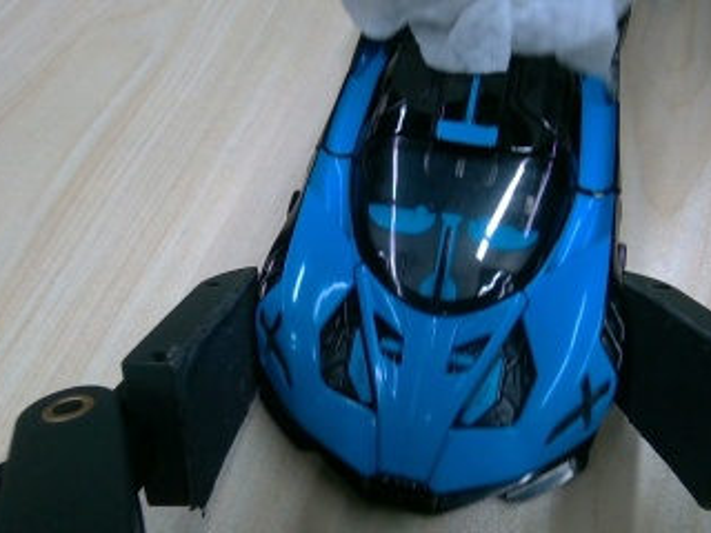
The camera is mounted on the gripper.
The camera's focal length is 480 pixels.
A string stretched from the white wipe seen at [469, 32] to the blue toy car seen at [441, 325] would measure 5 centimeters.
